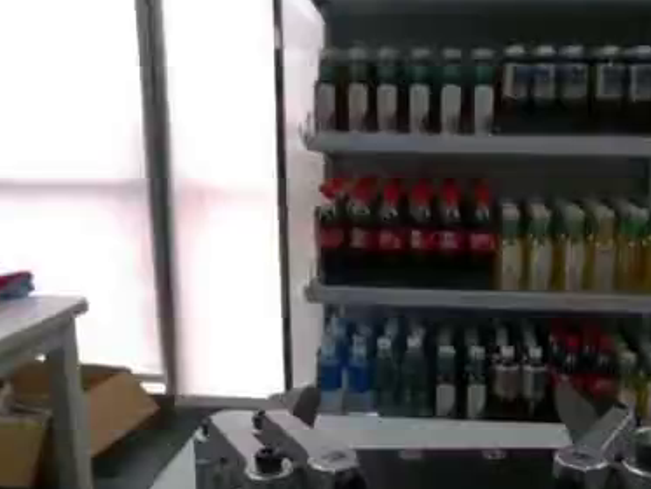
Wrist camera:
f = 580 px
Q1. I want to know how far the surface at (513, 227) is from the camera. No need to be exact. Tell me briefly.
A1. About 1.3 m.

Q2. Determine whether the surface at (608, 250) is positioned at a distance of less than 0.75 m from the camera. Write 1 for yes and 0 for no.
A2. 0

Q3. Estimate the true distance between the surface at (637, 280) and the surface at (452, 283). No need to be exact. Answer in a sentence.
A3. It comes to 0.4 m.

Q4. How far from the camera would you say the surface at (540, 142) is? No need to be exact. Answer in a sentence.
A4. I'd say 1.2 m.

Q5. Tell me the distance between the surface at (311, 30) and the surface at (447, 369). No need to be exact. Answer in a sentence.
A5. My estimate is 0.9 m.

